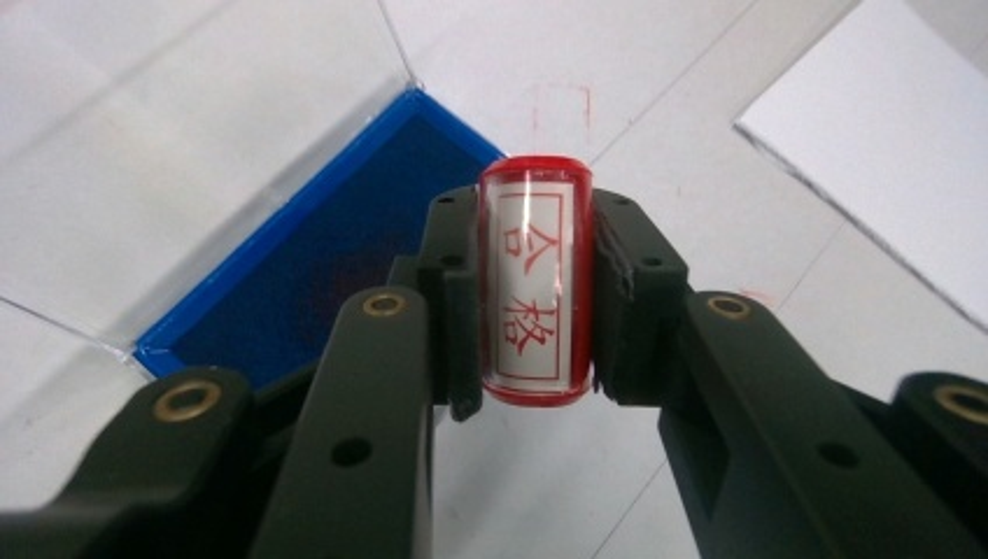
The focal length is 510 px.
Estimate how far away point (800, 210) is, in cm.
20.7
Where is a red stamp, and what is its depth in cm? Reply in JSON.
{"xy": [534, 289], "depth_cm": 9.6}
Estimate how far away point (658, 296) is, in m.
0.083
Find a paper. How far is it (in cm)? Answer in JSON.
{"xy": [884, 140], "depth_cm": 21.7}
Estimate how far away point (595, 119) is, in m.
0.211
